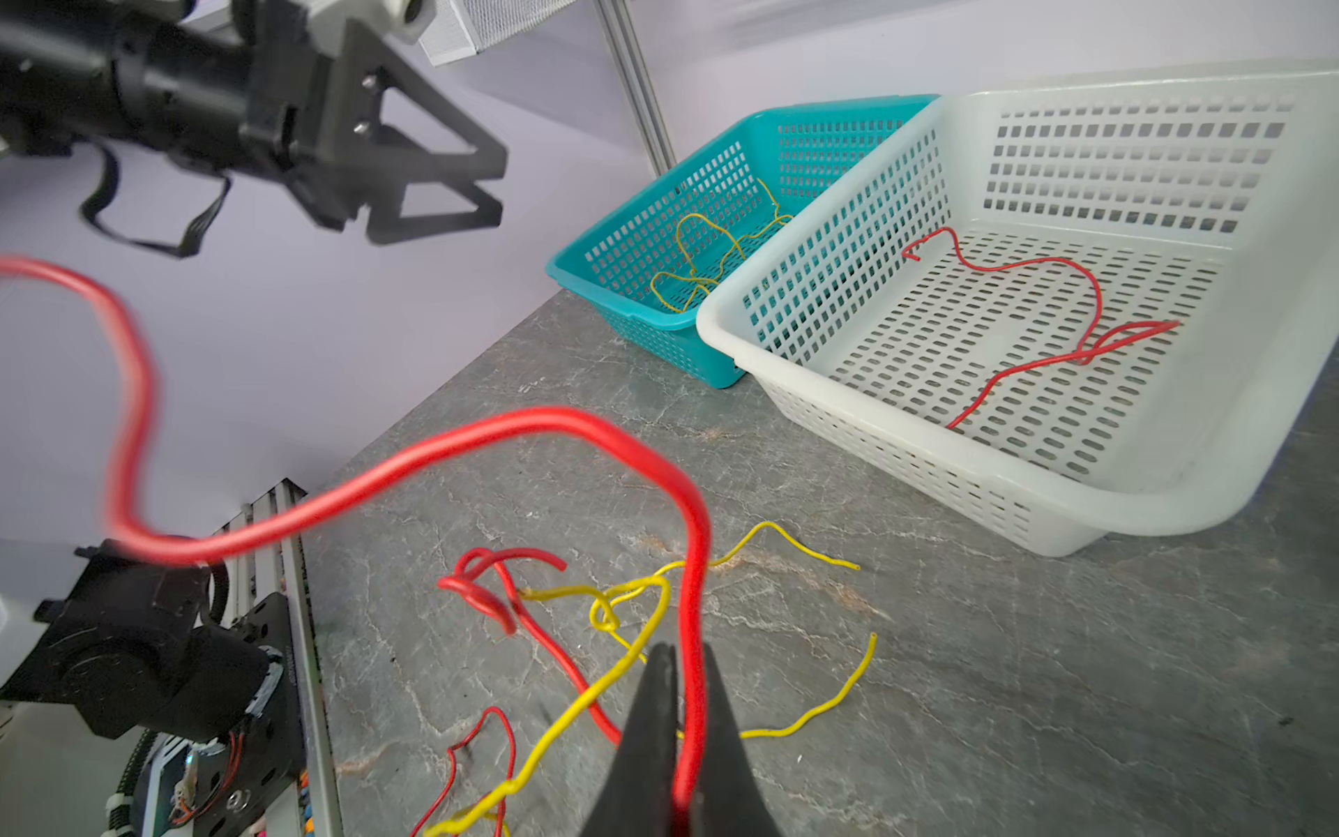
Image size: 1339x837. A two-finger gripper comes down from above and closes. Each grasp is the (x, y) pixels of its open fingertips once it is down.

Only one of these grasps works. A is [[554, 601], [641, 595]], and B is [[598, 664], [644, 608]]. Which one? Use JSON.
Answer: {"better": "B", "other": "blocked"}

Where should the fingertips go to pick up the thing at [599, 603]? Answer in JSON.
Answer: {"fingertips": [[600, 578], [607, 658]]}

